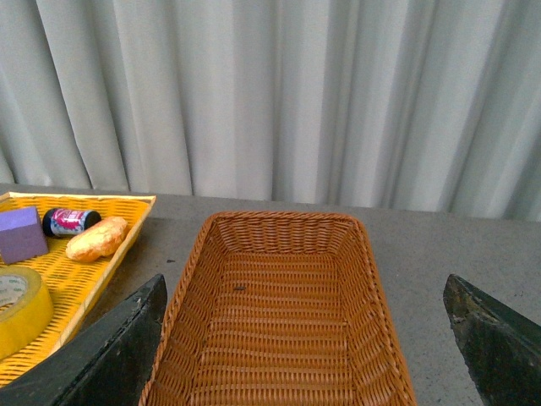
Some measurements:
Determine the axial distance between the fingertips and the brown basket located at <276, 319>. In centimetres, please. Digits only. 22
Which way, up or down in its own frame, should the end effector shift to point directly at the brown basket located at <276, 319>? down
